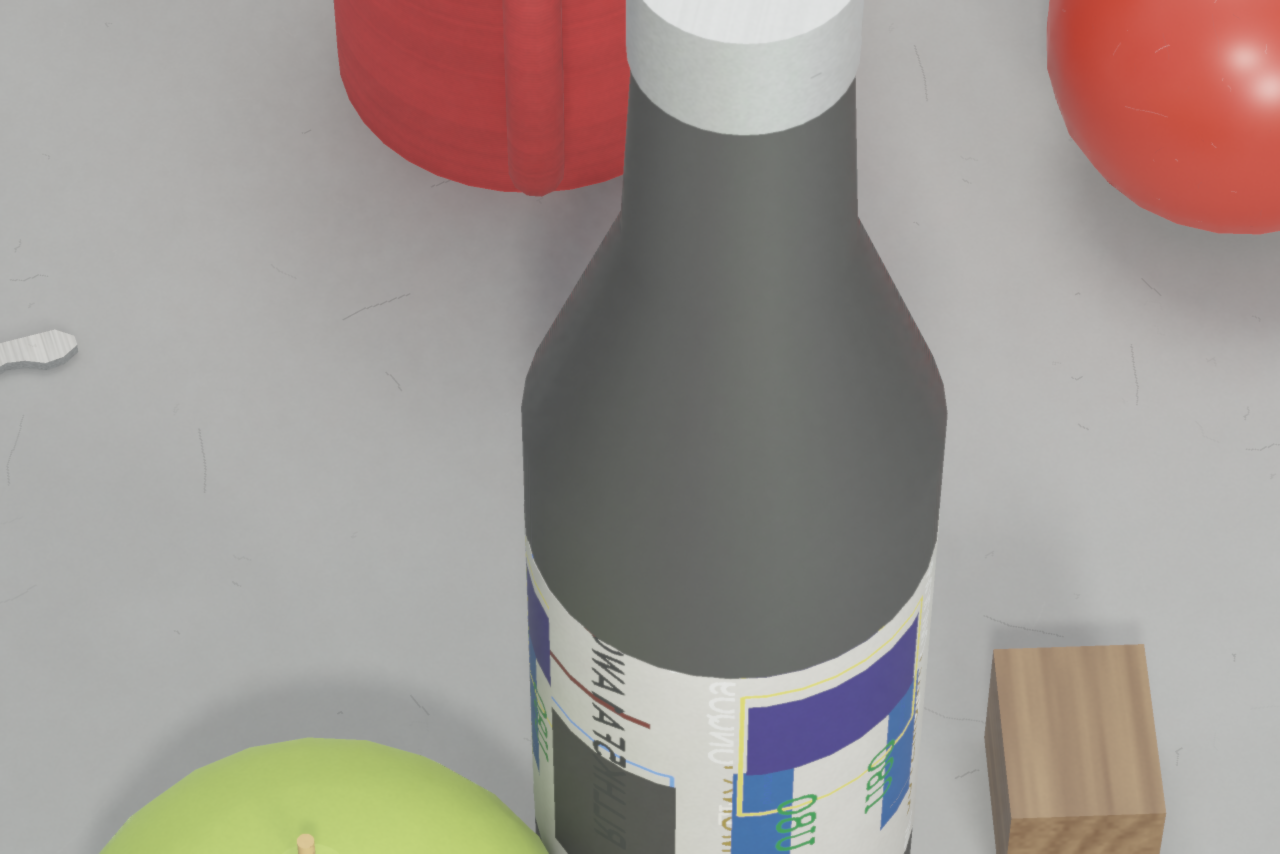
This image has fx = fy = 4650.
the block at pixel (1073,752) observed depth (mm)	753
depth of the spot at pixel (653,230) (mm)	607
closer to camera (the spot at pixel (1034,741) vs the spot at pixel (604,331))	spot at pixel (604,331)
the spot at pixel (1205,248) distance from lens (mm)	852
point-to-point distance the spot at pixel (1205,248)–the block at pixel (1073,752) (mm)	134
